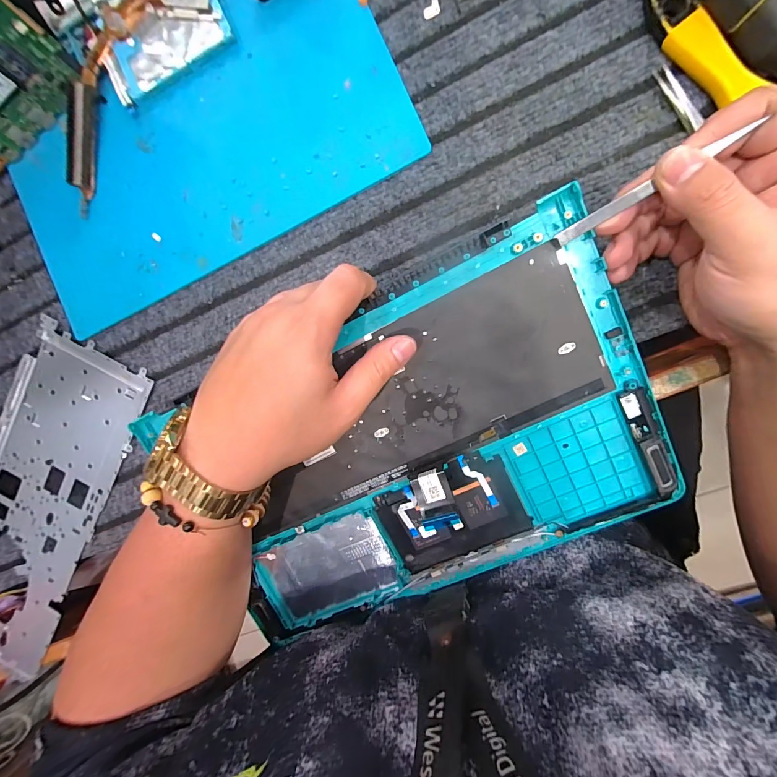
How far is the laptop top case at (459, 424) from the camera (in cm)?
26.7
